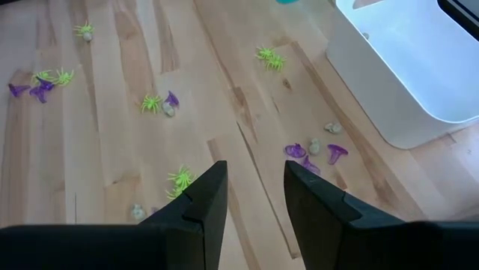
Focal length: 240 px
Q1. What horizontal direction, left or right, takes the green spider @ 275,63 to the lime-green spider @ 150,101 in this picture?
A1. left

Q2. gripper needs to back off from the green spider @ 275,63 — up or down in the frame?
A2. down

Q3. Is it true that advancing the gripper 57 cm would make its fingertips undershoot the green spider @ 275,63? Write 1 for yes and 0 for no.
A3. 0

